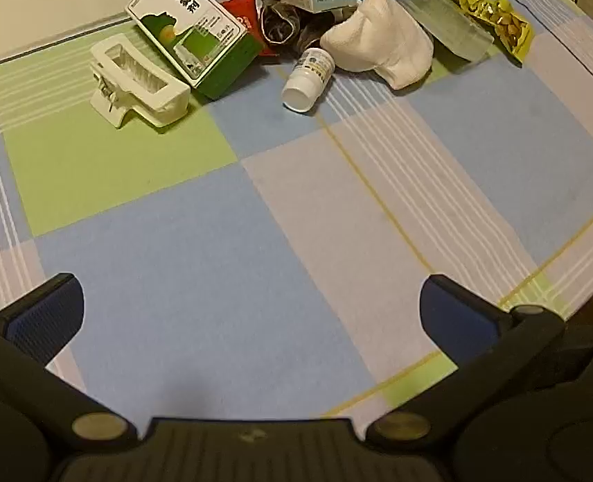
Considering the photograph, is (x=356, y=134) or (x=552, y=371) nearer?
(x=552, y=371)

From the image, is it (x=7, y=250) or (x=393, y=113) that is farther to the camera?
(x=393, y=113)

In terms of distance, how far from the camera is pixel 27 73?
35.5cm

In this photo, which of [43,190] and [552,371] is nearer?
[552,371]

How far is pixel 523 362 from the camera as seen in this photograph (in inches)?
3.18

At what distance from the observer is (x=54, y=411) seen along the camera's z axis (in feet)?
0.215

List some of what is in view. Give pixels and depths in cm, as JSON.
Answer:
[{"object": "green carton", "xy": [195, 35], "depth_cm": 34.3}]

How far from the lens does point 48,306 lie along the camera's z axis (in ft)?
0.378

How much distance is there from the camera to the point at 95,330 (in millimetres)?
283

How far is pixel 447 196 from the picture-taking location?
35.7 centimetres

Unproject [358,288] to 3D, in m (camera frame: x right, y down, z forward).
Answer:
(0.038, 0.030, 0.318)

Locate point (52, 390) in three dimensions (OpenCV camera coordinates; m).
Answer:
(-0.036, 0.024, 0.070)

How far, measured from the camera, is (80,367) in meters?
0.272

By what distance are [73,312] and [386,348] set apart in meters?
0.212

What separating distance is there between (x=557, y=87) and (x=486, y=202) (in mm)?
171

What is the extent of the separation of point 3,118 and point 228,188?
0.181 meters

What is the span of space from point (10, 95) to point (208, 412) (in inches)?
10.90

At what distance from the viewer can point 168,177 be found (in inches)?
13.17
